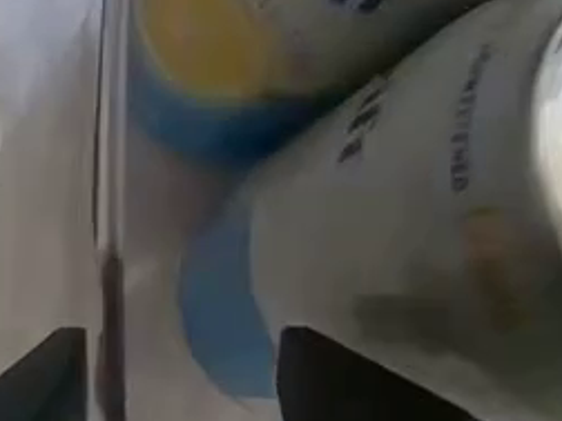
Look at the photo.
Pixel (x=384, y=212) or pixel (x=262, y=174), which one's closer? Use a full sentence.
Measured from the camera, the closer of pixel (x=262, y=174) and pixel (x=384, y=212) is pixel (x=384, y=212).
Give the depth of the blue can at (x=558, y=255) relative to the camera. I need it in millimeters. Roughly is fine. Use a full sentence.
The range from the camera to the blue can at (x=558, y=255) is 88 millimetres.
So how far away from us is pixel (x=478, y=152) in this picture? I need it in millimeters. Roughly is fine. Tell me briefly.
Pixel (x=478, y=152) lies at roughly 95 millimetres from the camera.
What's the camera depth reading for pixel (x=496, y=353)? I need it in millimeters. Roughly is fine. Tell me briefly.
The range from the camera to pixel (x=496, y=353) is 96 millimetres.
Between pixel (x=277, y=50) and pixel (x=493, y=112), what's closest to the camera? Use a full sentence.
Of pixel (x=277, y=50) and pixel (x=493, y=112), the camera is closer to pixel (x=493, y=112).
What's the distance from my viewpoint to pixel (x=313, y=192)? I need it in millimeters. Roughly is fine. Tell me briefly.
The photo places pixel (x=313, y=192) at a depth of 125 millimetres.
